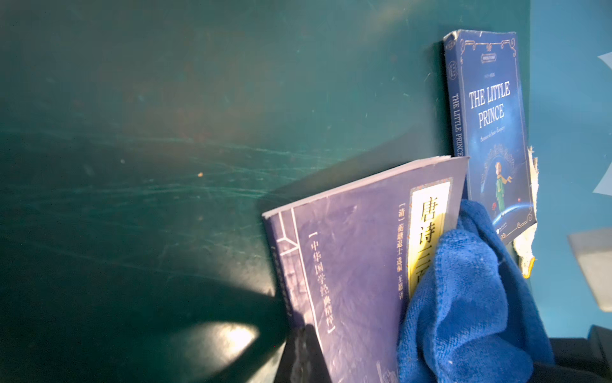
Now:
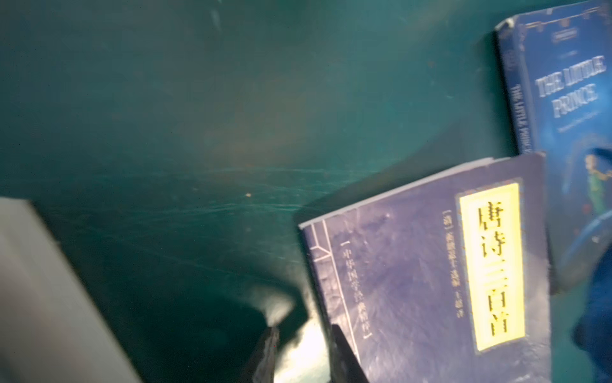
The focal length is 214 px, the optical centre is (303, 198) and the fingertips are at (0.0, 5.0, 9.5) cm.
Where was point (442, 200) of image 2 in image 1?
[401, 193]
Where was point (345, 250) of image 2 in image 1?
[312, 242]
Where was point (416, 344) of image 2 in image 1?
[372, 331]
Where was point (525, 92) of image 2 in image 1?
[461, 102]
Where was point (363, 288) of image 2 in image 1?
[329, 281]
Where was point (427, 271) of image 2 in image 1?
[381, 259]
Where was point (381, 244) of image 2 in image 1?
[345, 235]
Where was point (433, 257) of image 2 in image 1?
[387, 246]
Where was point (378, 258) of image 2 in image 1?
[342, 249]
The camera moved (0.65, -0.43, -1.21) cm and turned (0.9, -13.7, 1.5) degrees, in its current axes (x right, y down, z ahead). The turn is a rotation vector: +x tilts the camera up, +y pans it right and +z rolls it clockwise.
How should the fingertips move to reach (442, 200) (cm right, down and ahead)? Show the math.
In image 1: (401, 193)
Lens distortion: small
Without the rotation = (401, 193) rotated by (-0.9, 13.7, -1.5) degrees = (472, 192)
Parallax in x = 472 - 442 = 30 px
Pixels from centre = 472 - 303 = 169 px
Depth = (focal length * move right - pixels from centre * move ahead) / parallax = (214 * 0.65 - 169 * (-1.21)) / 30 = (139.1 - (-204.49)) / 30 = 343.59 / 30 = 11.5 cm
Right of the camera = (x - centre x) * depth / focal length = (442 - 303) * 11.5 / 214 = 7.5 cm
Down from the camera = (y - centre y) * depth / focal length = (200 - 198) * 11.5 / 214 = 0.1 cm
Offset = (right, down, depth) - fingertips = (7.5, 0.1, 11.5) - (0.0, 5.0, 9.5) = (7.5, -4.9, 2.0) cm
Between the fingers? no
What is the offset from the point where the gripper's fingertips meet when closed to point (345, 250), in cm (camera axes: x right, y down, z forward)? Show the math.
In image 1: (312, 242)
Lens distortion: small
Without the rotation = (312, 242) rotated by (-0.9, 13.7, -1.5) degrees = (366, 246)
Parallax in x = 366 - 345 = 21 px
Pixels from centre = 366 - 303 = 63 px
Depth = (focal length * move right - pixels from centre * move ahead) / parallax = (214 * 0.65 - 63 * (-1.21)) / 21 = (139.1 - (-76.23)) / 21 = 215.33 / 21 = 10.3 cm
Right of the camera ~ 2.0 cm
Down from the camera ~ 2.3 cm
Offset = (right, down, depth) - fingertips = (2.0, 2.3, 10.3) - (0.0, 5.0, 9.5) = (2.0, -2.7, 0.8) cm
Between the fingers? no
